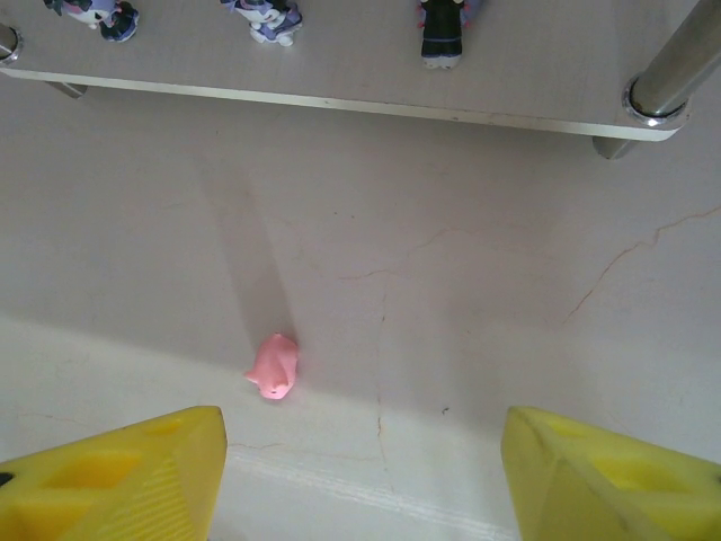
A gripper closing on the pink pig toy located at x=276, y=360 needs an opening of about 3.1 centimeters.
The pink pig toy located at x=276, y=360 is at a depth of 31.4 centimeters.
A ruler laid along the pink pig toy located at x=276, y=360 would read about 4.3 centimeters.
